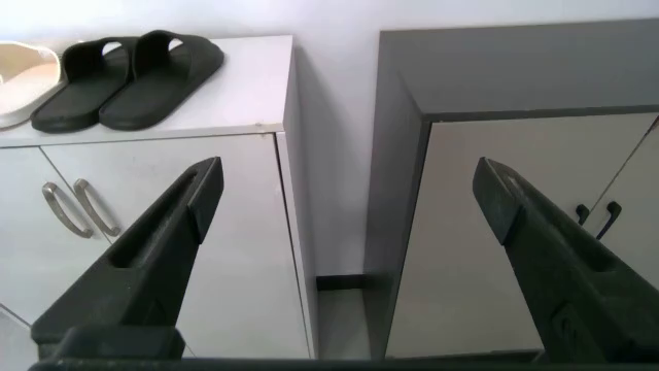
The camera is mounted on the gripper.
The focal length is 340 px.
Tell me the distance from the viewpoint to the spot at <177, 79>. About 18.5 inches.
